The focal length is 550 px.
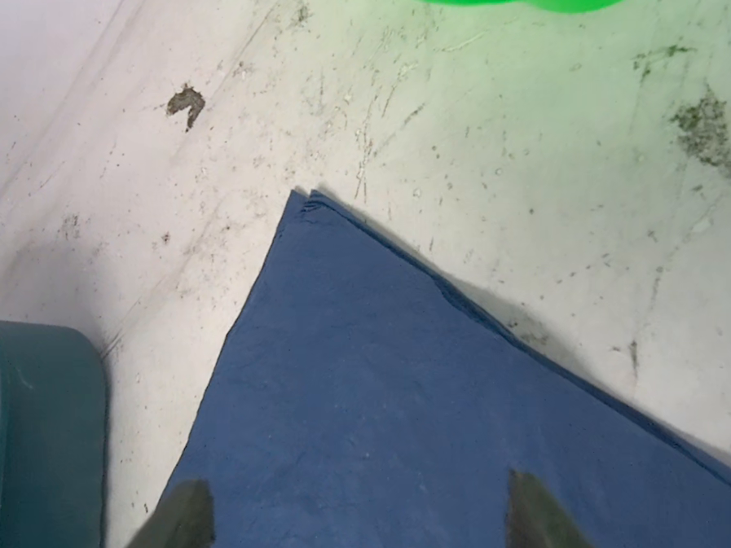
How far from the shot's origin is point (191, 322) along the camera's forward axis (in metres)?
0.289

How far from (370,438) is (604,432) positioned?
87 millimetres

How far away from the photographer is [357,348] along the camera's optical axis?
23.2 cm

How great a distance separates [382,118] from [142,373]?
186 mm

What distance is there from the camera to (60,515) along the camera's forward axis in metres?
0.284

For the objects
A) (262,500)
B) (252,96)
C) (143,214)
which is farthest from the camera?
(143,214)

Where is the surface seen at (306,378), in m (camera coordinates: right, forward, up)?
(-0.026, 0.245, -0.040)

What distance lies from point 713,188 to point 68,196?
36.3 centimetres

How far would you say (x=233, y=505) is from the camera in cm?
26.1

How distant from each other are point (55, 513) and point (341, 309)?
0.572 ft

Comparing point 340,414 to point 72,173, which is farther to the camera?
point 72,173

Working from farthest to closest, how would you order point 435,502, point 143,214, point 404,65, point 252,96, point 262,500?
point 143,214, point 252,96, point 262,500, point 404,65, point 435,502

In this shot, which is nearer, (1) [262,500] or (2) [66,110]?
(1) [262,500]

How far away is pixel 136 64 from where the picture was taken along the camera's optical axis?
33.4 cm

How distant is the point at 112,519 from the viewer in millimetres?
309

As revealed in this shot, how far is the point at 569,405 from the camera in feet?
0.605

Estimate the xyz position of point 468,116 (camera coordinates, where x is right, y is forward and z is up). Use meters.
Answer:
(0.041, 0.215, 0.060)

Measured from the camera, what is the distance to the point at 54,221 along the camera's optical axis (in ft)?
1.204

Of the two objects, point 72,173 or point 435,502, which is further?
point 72,173

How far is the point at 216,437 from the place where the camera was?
10.60 inches

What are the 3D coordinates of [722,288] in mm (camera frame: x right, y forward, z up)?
(107, 170, -3)

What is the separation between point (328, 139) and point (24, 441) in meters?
0.194

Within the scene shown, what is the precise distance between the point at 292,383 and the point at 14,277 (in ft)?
0.860
